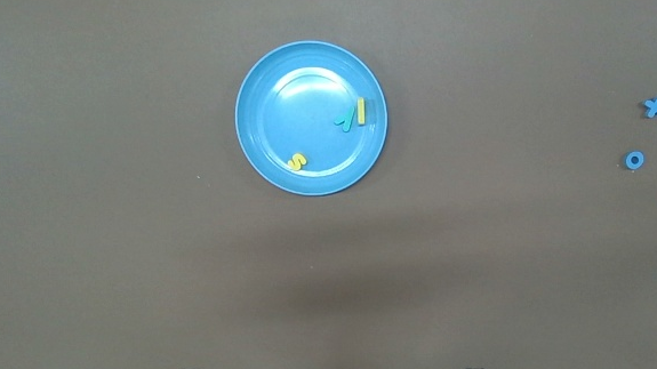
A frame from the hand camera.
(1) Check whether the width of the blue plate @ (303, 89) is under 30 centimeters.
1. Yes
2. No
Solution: 1. Yes
